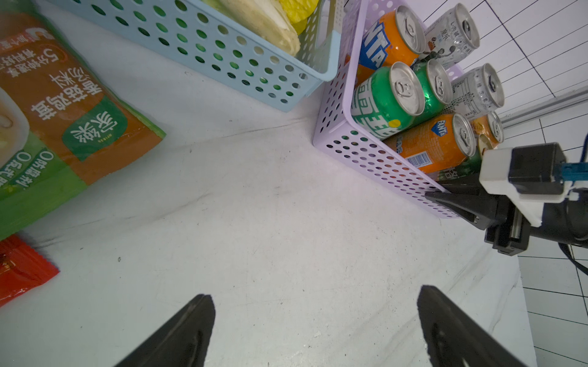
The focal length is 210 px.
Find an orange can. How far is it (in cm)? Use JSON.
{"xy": [438, 144], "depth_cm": 26.1}
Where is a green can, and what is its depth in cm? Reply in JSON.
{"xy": [389, 97], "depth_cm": 22.6}
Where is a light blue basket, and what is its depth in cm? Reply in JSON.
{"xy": [180, 28], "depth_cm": 16.5}
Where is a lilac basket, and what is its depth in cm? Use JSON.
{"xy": [341, 138], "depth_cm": 23.8}
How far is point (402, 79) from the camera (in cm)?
23.4
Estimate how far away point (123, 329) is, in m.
0.152
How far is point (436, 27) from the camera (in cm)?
27.8
